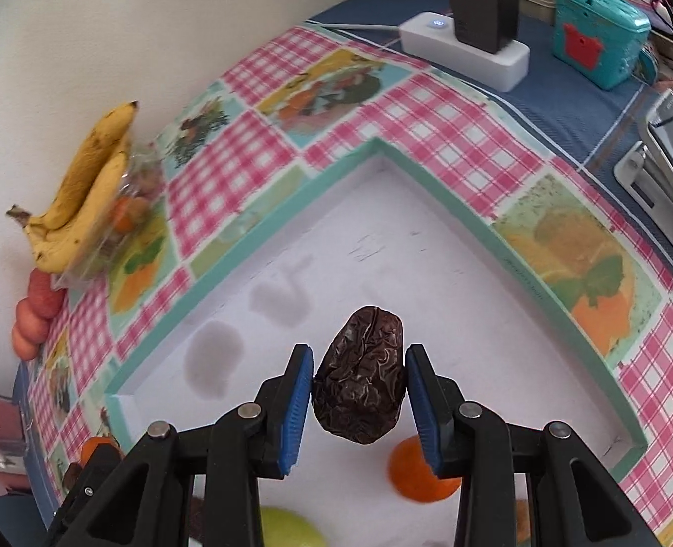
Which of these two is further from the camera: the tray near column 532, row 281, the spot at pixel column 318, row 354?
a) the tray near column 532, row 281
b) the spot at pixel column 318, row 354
b) the spot at pixel column 318, row 354
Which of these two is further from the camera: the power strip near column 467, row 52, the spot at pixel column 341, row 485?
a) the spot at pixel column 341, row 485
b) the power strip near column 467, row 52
b) the power strip near column 467, row 52
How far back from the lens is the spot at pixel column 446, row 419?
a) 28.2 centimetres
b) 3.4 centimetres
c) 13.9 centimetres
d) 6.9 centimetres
d) 6.9 centimetres
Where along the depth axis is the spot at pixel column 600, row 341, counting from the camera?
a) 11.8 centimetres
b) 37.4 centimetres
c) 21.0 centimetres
a) 11.8 centimetres
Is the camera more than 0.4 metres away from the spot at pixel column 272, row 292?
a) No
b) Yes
a) No
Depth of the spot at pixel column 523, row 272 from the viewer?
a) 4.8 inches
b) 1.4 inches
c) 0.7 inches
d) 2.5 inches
a) 4.8 inches
